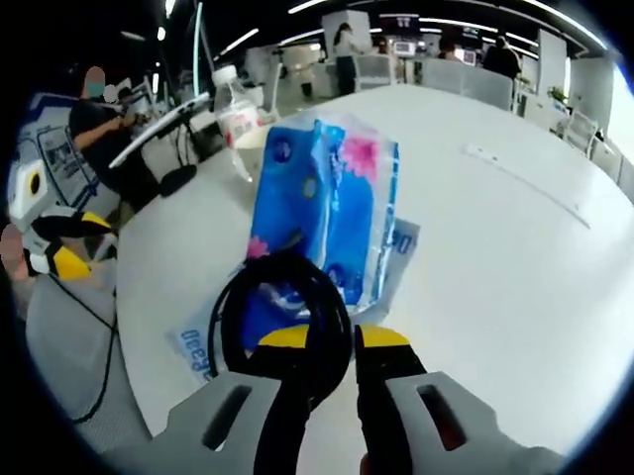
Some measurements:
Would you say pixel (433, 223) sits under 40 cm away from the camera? Yes
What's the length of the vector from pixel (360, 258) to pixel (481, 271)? approx 11.7 cm
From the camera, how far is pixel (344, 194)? Around 13.7 cm.
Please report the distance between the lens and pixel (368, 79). Looks like 197.4 cm.
